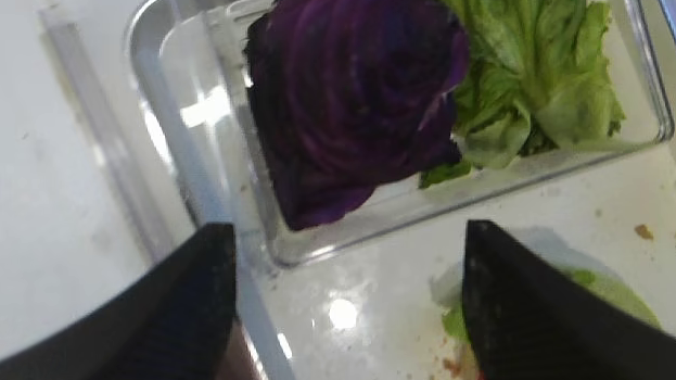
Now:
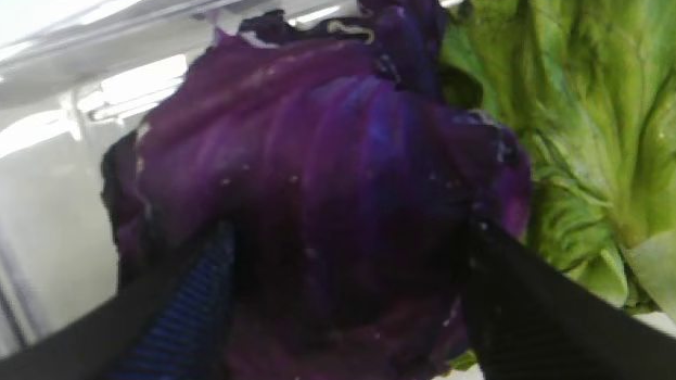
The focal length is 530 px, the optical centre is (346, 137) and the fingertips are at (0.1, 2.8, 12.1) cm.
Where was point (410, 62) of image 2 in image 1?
out of view
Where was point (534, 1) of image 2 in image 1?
out of view
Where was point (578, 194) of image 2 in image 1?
[501, 68]
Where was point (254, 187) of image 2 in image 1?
[326, 33]
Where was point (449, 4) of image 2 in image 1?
out of view
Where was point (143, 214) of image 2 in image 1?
[268, 52]
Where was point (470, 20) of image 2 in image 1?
out of view
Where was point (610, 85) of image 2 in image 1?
[514, 4]
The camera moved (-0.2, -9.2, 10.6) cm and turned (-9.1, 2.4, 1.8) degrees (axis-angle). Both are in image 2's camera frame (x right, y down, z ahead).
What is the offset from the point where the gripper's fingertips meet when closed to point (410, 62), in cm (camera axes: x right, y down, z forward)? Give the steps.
Match in image 1: out of view, so can't triangulate
Depth by eye ≈ 12.4 cm
Right of the camera = (x - centre x) * depth / focal length = (410 - 346) * 12.4 / 530 = 1.5 cm
Down from the camera = (y - centre y) * depth / focal length = (62 - 137) * 12.4 / 530 = -1.8 cm
Offset = (right, down, depth) - fingertips = (1.5, -1.8, 12.4) - (0.1, 2.8, 12.1) = (1.4, -4.6, 0.3) cm
Is that point where the fingertips would close? no
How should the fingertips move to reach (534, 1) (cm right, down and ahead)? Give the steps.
Match in image 1: out of view, so can't triangulate
Depth by eye ≈ 13.9 cm
Right of the camera = (x - centre x) * depth / focal length = (534 - 346) * 13.9 / 530 = 4.9 cm
Down from the camera = (y - centre y) * depth / focal length = (1 - 137) * 13.9 / 530 = -3.6 cm
Offset = (right, down, depth) - fingertips = (4.9, -3.6, 13.9) - (0.1, 2.8, 12.1) = (4.8, -6.4, 1.8) cm
Is that point where the fingertips would close? no
